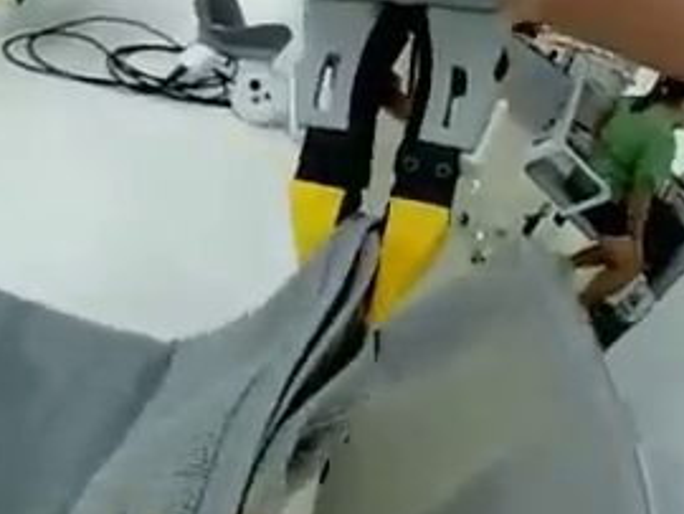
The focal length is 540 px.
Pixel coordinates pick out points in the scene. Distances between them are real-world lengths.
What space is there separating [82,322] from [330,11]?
246 millimetres

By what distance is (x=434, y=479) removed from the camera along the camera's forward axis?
303mm

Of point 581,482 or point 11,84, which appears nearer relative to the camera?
point 581,482

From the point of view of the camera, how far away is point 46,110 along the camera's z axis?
1.565ft

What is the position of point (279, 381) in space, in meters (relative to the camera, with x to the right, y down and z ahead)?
(-0.014, 0.028, 0.120)

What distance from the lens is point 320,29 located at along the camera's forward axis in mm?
215

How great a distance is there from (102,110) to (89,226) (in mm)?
202

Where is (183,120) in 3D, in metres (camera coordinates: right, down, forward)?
(-0.176, -0.159, 0.584)

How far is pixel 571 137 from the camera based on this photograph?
82.80 inches

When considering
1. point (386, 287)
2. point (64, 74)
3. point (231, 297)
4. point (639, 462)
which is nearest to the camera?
point (386, 287)

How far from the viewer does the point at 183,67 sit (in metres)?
0.636

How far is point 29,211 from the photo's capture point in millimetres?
368

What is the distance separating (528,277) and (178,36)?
679 millimetres

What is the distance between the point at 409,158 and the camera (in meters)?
0.195

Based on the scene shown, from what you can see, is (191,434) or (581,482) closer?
(191,434)

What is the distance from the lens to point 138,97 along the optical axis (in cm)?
57.6

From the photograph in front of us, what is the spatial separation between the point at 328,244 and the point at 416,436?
0.648 ft

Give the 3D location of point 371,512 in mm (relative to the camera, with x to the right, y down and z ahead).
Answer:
(24, 153, 302)

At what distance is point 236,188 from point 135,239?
5.80 inches

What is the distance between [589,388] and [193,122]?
49.0 cm

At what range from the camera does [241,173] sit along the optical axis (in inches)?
21.79

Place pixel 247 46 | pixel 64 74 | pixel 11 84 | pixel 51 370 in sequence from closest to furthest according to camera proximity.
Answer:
pixel 51 370, pixel 11 84, pixel 64 74, pixel 247 46
